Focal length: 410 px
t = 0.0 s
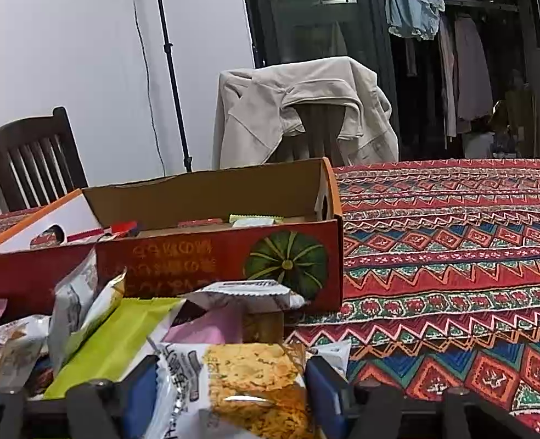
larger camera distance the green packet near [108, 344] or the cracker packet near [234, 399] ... The green packet
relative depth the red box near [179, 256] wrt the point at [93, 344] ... 7.2 centimeters
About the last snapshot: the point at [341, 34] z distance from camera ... 197.3 centimeters
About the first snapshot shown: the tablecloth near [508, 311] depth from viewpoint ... 25.3 centimeters
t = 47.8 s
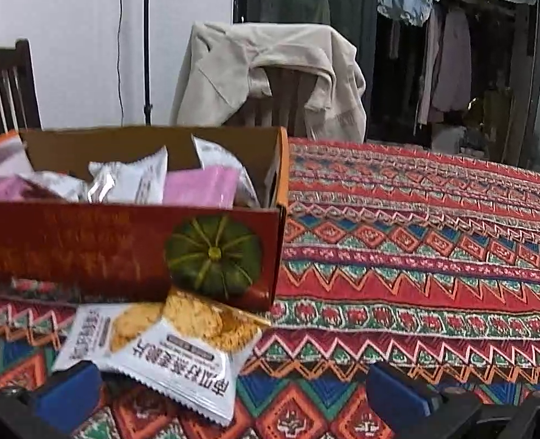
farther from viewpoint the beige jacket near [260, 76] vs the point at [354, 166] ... The beige jacket near [260, 76]
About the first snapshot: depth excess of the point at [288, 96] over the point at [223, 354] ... 107.8 centimeters
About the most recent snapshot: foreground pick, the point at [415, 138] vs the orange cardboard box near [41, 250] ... The orange cardboard box near [41, 250]
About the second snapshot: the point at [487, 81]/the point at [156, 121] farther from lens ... The point at [487, 81]
